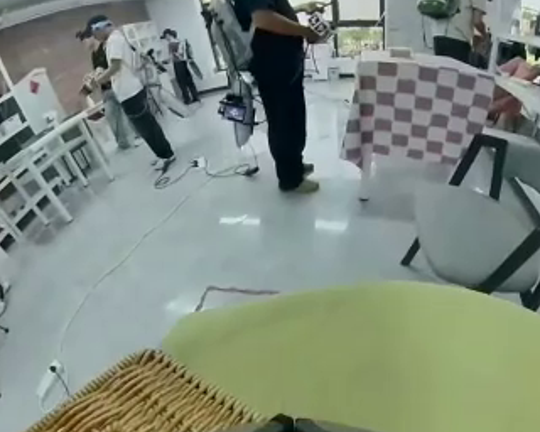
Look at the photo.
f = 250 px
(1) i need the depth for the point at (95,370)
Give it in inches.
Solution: about 37.6 inches
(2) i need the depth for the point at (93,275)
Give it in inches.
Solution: about 58.7 inches
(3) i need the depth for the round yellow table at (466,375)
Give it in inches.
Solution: about 5.0 inches
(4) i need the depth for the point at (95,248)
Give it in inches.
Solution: about 68.2 inches
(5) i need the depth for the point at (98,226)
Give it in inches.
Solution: about 78.2 inches
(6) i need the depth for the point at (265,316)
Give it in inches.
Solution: about 7.8 inches
